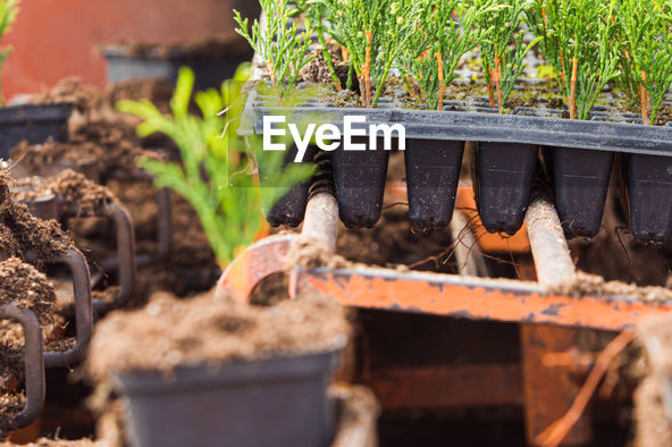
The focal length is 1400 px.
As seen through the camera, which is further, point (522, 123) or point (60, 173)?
point (60, 173)

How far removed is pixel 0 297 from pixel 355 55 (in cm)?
92

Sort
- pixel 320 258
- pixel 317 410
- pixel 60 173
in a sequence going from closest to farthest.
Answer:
pixel 317 410 < pixel 320 258 < pixel 60 173

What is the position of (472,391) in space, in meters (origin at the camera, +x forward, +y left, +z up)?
(4.21, -0.41, -0.50)

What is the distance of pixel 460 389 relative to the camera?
13.8ft

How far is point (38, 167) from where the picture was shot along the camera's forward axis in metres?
4.01

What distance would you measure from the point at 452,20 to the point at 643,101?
48 cm

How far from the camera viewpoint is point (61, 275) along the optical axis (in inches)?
171

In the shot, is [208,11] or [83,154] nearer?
[83,154]

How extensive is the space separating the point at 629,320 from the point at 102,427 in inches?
36.7

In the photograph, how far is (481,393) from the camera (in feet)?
13.8

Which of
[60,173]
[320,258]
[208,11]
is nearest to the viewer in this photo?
[320,258]

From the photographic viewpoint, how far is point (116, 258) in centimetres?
413

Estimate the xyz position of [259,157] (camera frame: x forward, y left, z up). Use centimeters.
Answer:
(303, 16, 14)

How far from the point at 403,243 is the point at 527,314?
80.9 inches

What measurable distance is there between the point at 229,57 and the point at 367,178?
7.57 ft

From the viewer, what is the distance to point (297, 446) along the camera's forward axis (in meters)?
2.06

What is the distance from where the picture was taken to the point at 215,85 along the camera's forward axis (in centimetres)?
528

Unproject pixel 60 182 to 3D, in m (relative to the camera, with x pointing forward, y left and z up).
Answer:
(3.74, 0.72, 0.11)

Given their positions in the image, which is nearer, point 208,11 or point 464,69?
point 464,69

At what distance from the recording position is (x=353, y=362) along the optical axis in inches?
156

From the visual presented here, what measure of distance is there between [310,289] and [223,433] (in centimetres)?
63

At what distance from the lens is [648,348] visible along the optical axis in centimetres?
210
